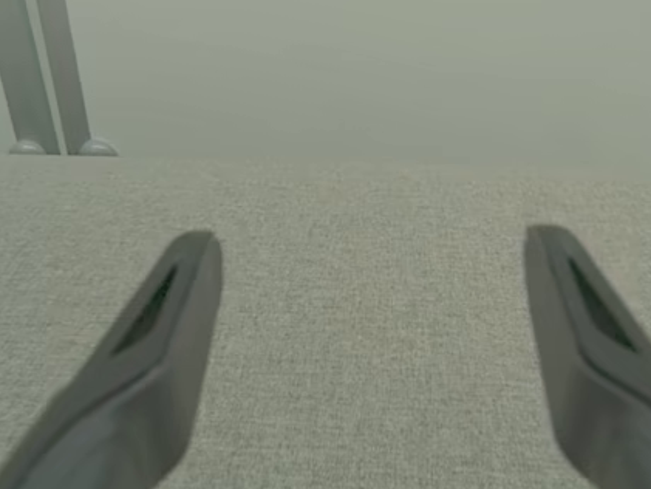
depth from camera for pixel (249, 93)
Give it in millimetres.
754 mm
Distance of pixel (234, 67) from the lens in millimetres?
741 mm
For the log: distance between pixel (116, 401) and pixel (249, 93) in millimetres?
695 mm
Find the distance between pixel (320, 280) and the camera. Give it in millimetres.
350 mm
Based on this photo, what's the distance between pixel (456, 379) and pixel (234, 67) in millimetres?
516 mm
